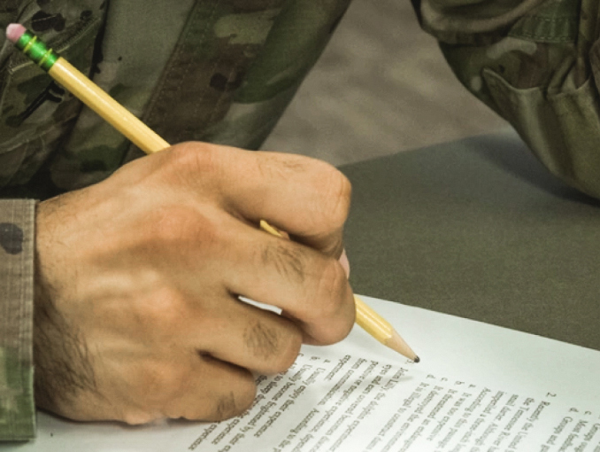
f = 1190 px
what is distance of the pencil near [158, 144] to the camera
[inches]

Around 15.5 inches.

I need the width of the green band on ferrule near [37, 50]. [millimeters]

Around 7 millimeters.

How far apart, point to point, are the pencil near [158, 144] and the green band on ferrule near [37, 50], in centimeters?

Around 4.9 centimeters.

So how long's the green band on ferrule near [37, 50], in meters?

Around 0.014 meters.

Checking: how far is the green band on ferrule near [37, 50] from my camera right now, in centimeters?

Around 38.3 centimeters.

